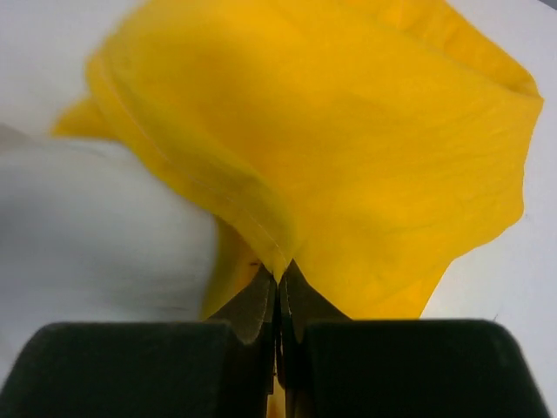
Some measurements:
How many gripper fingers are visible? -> Two gripper fingers are visible.
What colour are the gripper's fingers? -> Black
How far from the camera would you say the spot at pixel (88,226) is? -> About 19.8 centimeters from the camera.
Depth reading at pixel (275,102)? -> It's roughly 21.4 centimeters from the lens.
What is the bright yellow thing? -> It looks like a piece of soft, folded cloth.
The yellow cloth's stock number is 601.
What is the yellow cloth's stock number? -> 601
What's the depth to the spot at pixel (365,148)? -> 22.5 centimeters.
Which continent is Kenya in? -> Kenya is in Africa.
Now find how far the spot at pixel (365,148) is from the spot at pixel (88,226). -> The distance is about 17.7 centimeters.
